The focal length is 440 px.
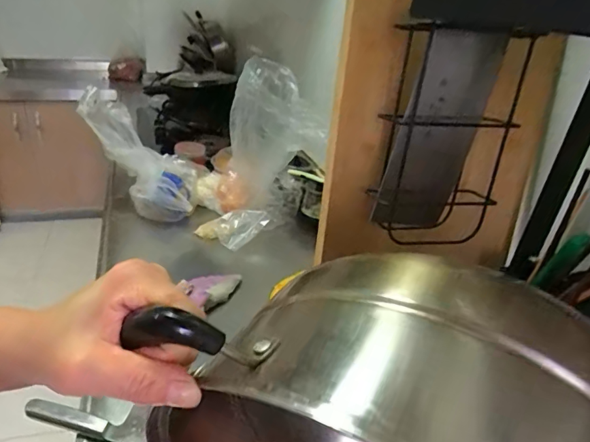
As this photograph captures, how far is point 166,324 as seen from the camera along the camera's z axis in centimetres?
19.8

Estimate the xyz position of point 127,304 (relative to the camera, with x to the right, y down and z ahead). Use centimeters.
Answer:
(-8.3, 4.2, 21.0)

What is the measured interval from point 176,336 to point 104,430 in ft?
1.292

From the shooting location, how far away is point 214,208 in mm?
1066

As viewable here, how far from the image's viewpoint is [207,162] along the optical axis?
1.241m

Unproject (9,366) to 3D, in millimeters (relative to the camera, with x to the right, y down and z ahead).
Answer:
(-153, 78, 218)

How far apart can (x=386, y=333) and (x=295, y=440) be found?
21.0 cm

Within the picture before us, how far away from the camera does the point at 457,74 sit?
0.476 meters

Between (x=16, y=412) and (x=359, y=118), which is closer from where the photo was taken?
(x=359, y=118)

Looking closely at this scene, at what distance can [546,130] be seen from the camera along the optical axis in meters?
0.612

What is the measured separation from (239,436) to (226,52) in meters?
2.392

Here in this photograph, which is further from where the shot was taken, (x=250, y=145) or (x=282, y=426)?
(x=250, y=145)

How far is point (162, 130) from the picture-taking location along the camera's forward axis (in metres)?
1.703

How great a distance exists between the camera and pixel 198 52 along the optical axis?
241.7 centimetres

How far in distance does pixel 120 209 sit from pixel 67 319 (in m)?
1.450

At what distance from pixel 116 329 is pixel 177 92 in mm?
1749

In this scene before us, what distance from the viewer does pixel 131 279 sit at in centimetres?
21.6

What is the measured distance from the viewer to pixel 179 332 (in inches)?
7.74

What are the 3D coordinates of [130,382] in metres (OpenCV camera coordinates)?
(-0.075, 0.074, 0.193)

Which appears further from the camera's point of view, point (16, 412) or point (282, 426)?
point (16, 412)

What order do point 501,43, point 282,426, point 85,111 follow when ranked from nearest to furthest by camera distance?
point 282,426
point 501,43
point 85,111

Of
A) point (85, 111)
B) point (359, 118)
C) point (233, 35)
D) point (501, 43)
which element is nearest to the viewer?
point (501, 43)

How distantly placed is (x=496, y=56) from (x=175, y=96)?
5.134 ft
